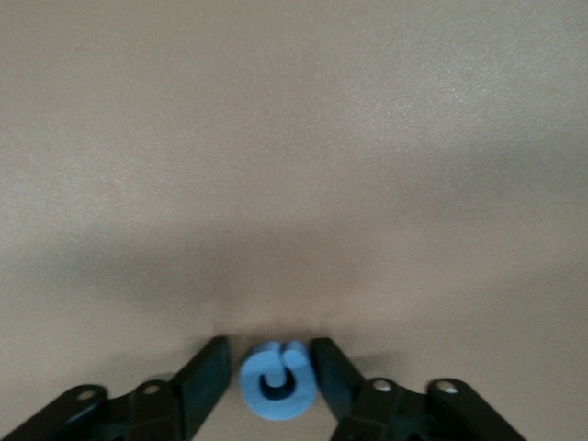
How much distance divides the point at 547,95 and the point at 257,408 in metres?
0.17

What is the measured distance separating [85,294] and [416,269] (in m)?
0.14

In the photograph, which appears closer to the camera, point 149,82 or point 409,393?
point 409,393

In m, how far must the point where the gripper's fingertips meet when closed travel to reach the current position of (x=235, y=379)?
0.02

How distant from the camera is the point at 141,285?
0.502ft

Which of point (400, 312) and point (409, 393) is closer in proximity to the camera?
point (409, 393)

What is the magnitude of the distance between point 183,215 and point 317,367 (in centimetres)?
8.3

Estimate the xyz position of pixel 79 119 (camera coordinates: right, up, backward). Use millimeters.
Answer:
(-90, 42, -146)

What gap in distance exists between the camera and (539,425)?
0.494ft

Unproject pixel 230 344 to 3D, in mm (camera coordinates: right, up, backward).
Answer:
(-29, -53, -154)

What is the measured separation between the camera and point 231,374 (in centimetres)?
15.6

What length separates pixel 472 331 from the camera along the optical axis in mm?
148

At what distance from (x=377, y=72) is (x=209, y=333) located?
0.420 feet

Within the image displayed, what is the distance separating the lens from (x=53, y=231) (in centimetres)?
15.2

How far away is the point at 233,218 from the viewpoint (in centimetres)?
14.7

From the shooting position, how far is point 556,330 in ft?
0.48

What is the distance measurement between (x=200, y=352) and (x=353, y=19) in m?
0.14

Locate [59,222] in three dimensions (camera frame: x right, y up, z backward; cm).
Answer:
(-10.2, 0.0, -15.2)

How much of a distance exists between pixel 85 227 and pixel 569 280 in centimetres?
20.3

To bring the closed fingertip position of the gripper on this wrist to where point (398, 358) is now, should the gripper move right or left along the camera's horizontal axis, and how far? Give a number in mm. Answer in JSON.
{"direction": "right", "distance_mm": 54}

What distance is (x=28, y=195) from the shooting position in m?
0.15

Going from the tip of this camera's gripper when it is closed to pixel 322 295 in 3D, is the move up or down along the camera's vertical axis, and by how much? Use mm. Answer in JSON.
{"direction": "up", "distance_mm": 29}

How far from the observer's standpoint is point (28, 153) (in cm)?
14.9

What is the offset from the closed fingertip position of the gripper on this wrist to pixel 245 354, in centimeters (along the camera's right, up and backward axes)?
(-1.1, 0.2, 1.0)
